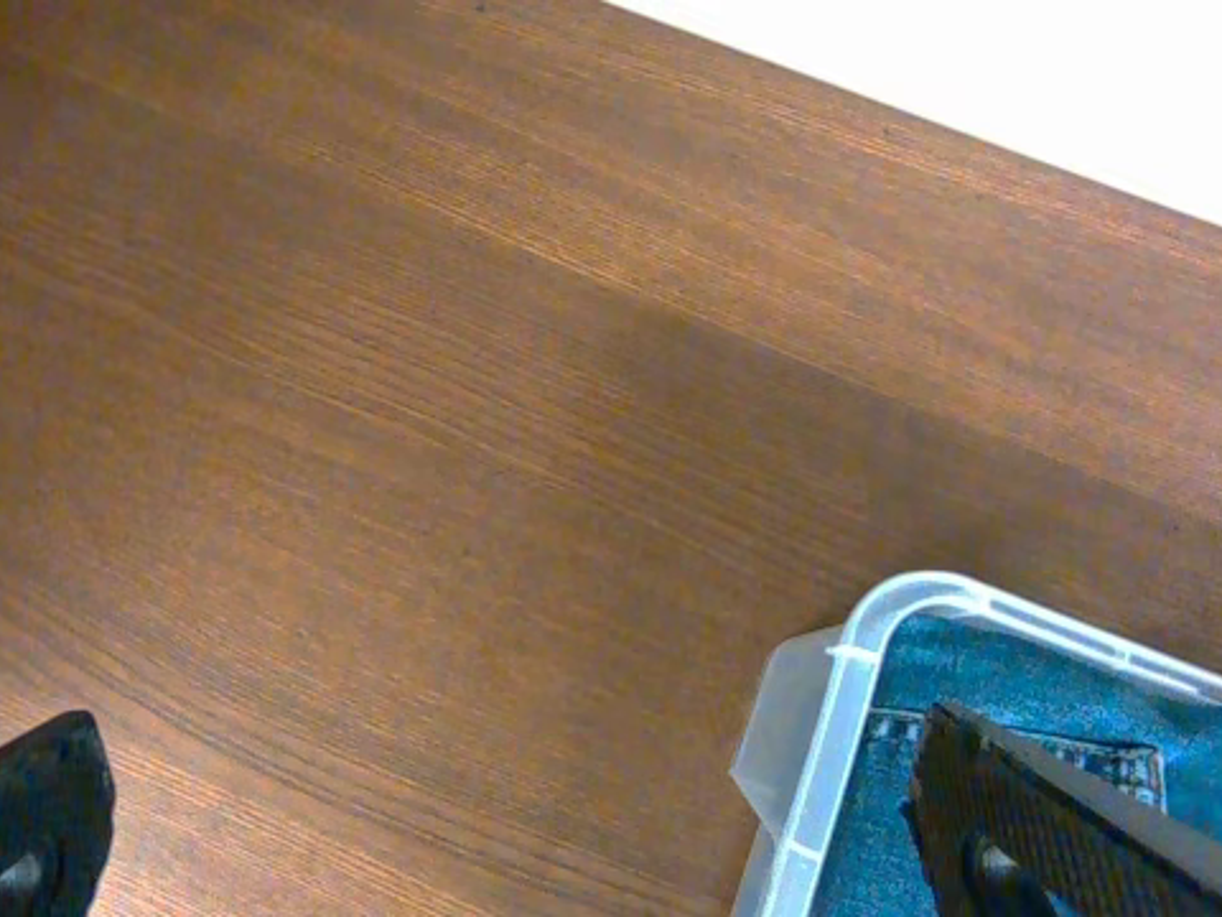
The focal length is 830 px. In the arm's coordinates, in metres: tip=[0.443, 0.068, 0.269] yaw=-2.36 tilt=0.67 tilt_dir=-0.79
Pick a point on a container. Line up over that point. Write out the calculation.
Container: pixel (831, 673)
Going straight down, the gripper lands at: (514, 673)
Gap right in the image ≈ 0.093 m
Gap up in the image ≈ 0.005 m
Image right, in the arm's axes = (cos(yaw), sin(yaw)) = (cos(-2.36), sin(-2.36)) = (-0.710, -0.704)
Image up, in the arm's axes = (-sin(yaw), cos(yaw)) = (0.704, -0.710)
Move = gap right × image right + gap up × image up = 0.093 × (-0.710, -0.704) + 0.005 × (0.704, -0.710) = (-0.063, -0.069) m
New position = tip + move = (0.443, 0.068) + (-0.063, -0.069) = (0.380, -0.001) m
Distance to move = √((-0.063)² + (-0.069)²) = 0.093 m
Lined up before moving (within 0.02 m)? 0.093 ≥ 0.02, so no
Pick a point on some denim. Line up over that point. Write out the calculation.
Denim: pixel (1210, 762)
Going straight down, the gripper lands at: (514, 673)
Gap right in the image ≈ 0.192 m
Gap up in the image ≈ -0.018 m
Image right, in the arm's axes = (cos(yaw), sin(yaw)) = (cos(-2.36), sin(-2.36)) = (-0.710, -0.704)
Image up, in the arm's axes = (-sin(yaw), cos(yaw)) = (0.704, -0.710)
Move = gap right × image right + gap up × image up = 0.192 × (-0.710, -0.704) + (-0.018) × (0.704, -0.710) = (-0.149, -0.122) m
New position = tip + move = (0.443, 0.068) + (-0.149, -0.122) = (0.294, -0.054) m
Distance to move = √((-0.149)² + (-0.122)²) = 0.193 m
Lined up before moving (within 0.02 m)? 0.193 ≥ 0.02, so no
